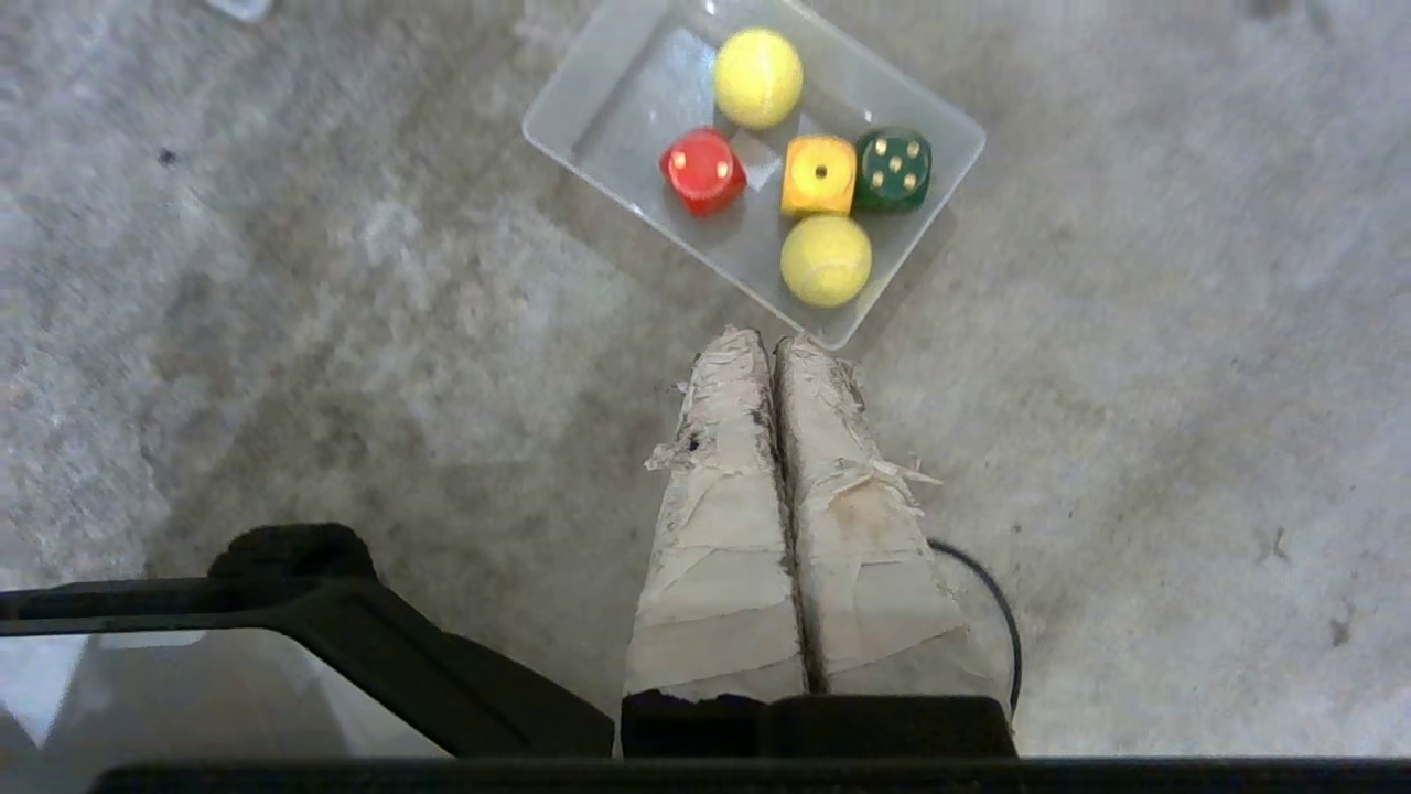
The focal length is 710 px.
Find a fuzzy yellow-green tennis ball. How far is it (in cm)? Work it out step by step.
Position in the image: (756, 62)
Endpoints: (713, 78), (803, 78)
Apparent size = 803 - 713 = 90 px
Actual size ≈ 6.3 cm
Depth = focal length × actual size / apparent size = 710 × 6.3 / 90 = 49.7 cm
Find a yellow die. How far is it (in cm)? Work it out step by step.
Position in the image: (820, 158)
Endpoints: (818, 136), (818, 212)
Apparent size = 212 - 136 = 76 px
Actual size ≈ 5.3 cm
Depth = focal length × actual size / apparent size = 710 × 5.3 / 76 = 49.5 cm
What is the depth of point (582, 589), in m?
0.570
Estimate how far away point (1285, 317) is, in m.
0.541
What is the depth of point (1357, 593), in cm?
55.8
